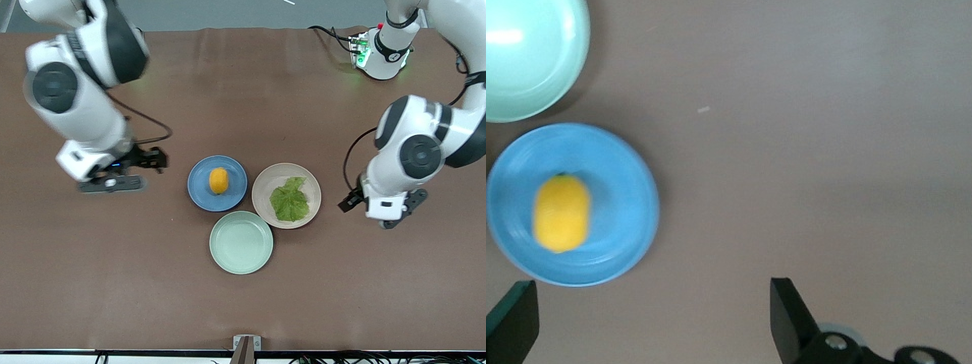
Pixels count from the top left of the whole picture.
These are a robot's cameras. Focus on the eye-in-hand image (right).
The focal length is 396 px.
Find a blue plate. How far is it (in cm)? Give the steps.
Pixel: (619, 192)
Edges: (572, 123), (572, 286)
Size in the image = 286 − 123 = 163 px
Real size ≈ 20.0 cm
Depth = focal length × real size ÷ size in the image = 396 × 20.0 ÷ 163 = 48.6 cm
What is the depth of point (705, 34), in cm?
44.0
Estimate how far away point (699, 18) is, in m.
0.437
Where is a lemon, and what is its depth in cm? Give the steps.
Pixel: (561, 214)
Edges: (561, 175), (561, 252)
Size in the image = 252 − 175 = 77 px
Real size ≈ 8.5 cm
Depth = focal length × real size ÷ size in the image = 396 × 8.5 ÷ 77 = 43.7 cm
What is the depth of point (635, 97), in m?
0.456
